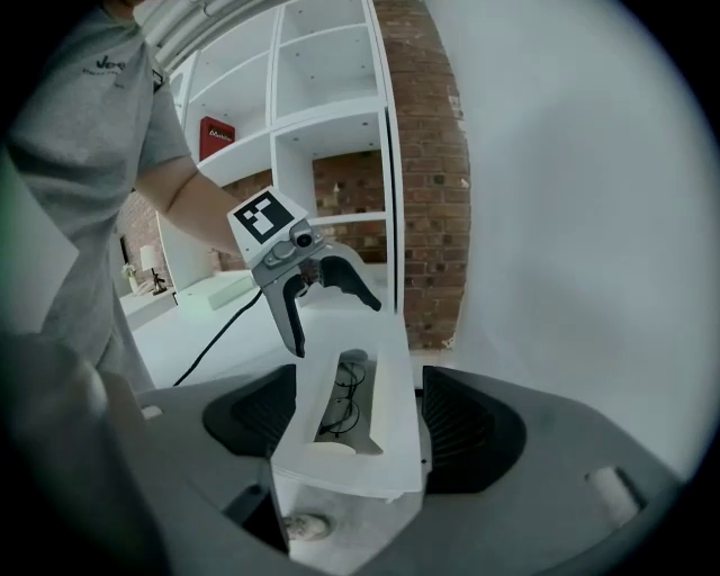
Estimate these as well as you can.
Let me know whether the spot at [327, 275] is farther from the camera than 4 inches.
yes
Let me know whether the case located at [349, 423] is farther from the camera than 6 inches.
yes
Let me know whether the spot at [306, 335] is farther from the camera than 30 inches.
no
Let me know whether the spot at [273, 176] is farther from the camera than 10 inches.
yes
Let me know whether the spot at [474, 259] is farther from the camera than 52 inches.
no
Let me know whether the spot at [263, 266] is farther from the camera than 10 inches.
no
